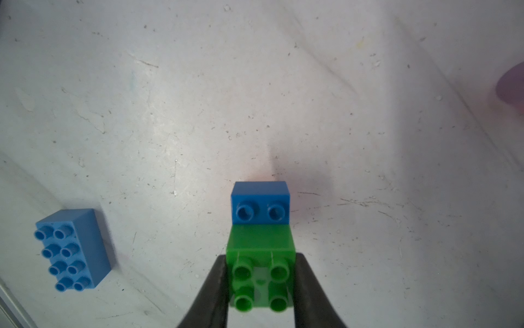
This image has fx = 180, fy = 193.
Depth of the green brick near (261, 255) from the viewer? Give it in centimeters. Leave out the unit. 8
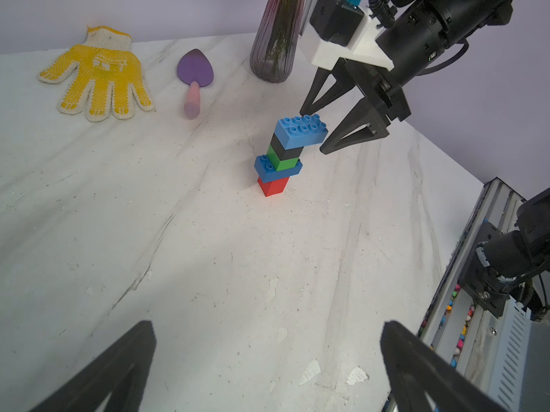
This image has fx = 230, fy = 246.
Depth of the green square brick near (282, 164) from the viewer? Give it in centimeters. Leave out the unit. 31
